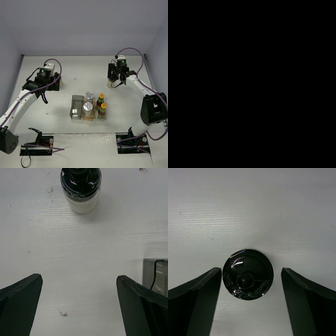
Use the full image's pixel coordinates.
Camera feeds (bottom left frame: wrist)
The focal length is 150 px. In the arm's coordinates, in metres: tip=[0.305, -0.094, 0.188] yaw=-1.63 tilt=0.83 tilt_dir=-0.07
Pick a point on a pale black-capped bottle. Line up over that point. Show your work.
Pale black-capped bottle: at (80, 186)
Spot straight below the gripper: (80, 264)
Error right in the image ≈ 0.000 m
Error up in the image ≈ 0.114 m
Image right, in the arm's axes = (cos(yaw), sin(yaw)) = (cos(-1.63), sin(-1.63)) = (-0.059, -0.998)
Image up, in the arm's axes = (-sin(yaw), cos(yaw)) = (0.998, -0.059)
Move = error right * image right + error up * image up = 0.000 * (-0.059, -0.998) + 0.114 * (0.998, -0.059) = (0.114, -0.007) m
Target = tip + move = (0.305, -0.094) + (0.114, -0.007) = (0.419, -0.101) m
Length of the move = sqrt(0.114^2 + (-0.007)^2) = 0.114 m
Lined up before the move (within 0.02 m)? 0.114 >= 0.02, so no
